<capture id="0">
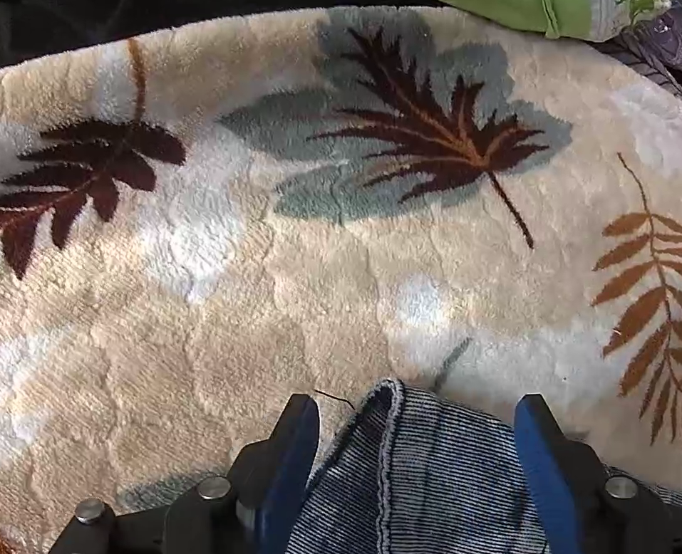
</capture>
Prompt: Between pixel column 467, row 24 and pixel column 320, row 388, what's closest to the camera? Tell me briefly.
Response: Should be pixel column 320, row 388.

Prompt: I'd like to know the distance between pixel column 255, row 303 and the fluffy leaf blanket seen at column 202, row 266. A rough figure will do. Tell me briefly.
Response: 2 cm or so.

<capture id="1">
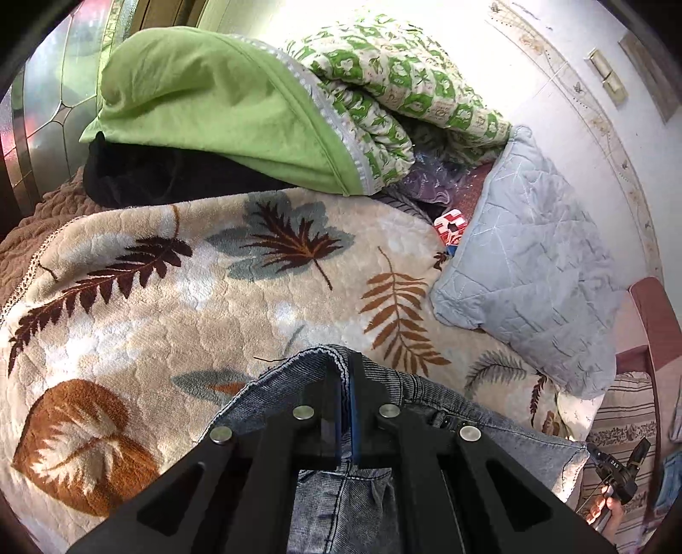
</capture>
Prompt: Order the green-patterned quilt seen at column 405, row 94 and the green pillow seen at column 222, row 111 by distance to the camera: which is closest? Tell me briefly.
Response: The green pillow, I think.

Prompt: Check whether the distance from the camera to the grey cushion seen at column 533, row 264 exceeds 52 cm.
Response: no

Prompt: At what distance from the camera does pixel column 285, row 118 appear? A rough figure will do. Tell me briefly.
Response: The depth is 21 cm.

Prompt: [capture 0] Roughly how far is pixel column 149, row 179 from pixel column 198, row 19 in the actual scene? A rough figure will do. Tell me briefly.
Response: I get 6 cm.

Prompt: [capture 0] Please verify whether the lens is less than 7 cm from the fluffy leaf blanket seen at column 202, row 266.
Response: no

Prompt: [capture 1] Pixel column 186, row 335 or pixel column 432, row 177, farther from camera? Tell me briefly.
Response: The more distant is pixel column 432, row 177.

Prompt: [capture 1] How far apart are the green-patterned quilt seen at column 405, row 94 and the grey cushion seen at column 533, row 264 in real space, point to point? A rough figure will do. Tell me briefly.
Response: Looks like 31 cm.

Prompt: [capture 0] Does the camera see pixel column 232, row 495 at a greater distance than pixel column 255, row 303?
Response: no

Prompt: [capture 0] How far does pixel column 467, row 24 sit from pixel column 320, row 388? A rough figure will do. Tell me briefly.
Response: 19 cm or so.

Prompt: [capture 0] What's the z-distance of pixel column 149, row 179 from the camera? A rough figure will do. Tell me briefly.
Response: Pixel column 149, row 179 sits about 16 cm away.

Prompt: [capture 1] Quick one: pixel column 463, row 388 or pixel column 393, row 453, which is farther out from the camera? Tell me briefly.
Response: Pixel column 463, row 388 is the farther one.

